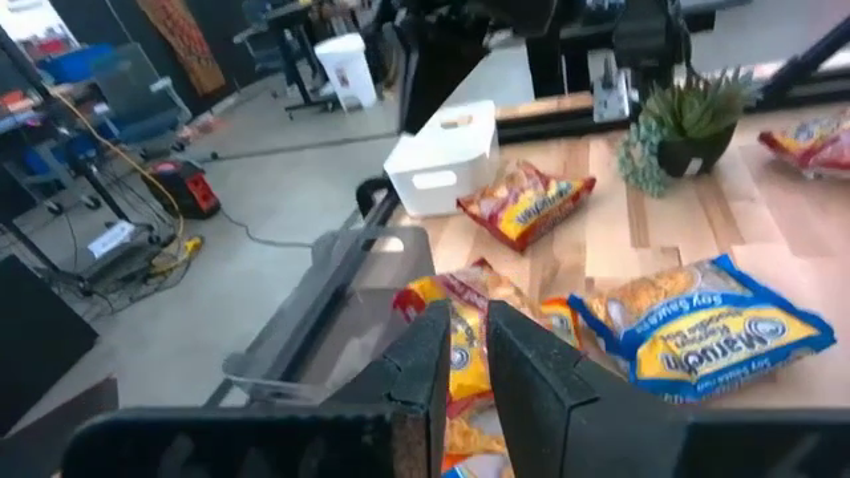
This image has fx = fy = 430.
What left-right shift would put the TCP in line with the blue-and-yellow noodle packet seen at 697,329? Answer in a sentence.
The sideways correction needed to align the end effector with the blue-and-yellow noodle packet seen at 697,329 is 0.187 metres right.

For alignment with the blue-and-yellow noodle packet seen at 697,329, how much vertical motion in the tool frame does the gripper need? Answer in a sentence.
Relative to where the jaws point in the wrist view, the blue-and-yellow noodle packet seen at 697,329 is 0.112 metres down.

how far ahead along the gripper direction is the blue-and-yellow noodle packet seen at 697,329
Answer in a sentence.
The remaining forward travel before the fingers are even with the blue-and-yellow noodle packet seen at 697,329 is 0.177 metres.

